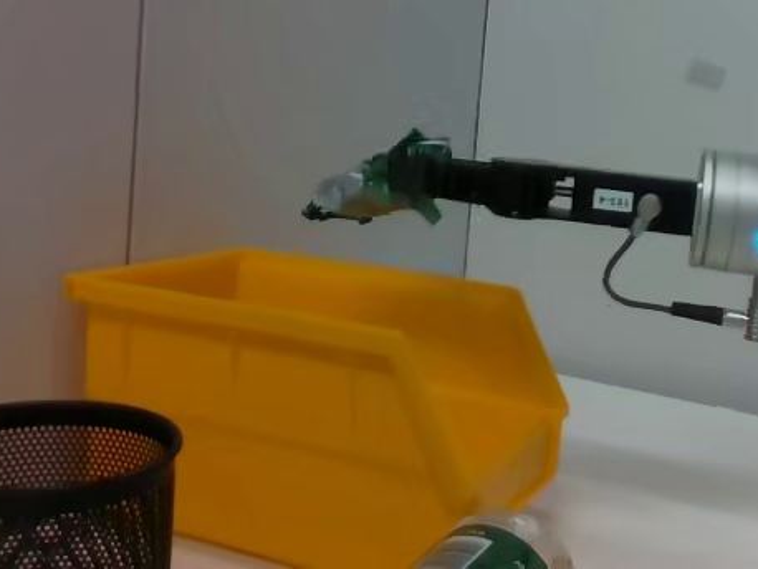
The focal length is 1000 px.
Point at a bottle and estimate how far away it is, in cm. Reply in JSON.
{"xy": [498, 540], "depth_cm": 37.2}
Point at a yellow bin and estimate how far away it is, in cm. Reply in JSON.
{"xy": [359, 407], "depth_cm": 43.9}
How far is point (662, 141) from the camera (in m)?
0.838
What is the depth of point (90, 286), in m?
0.488
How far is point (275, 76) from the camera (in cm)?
62.8
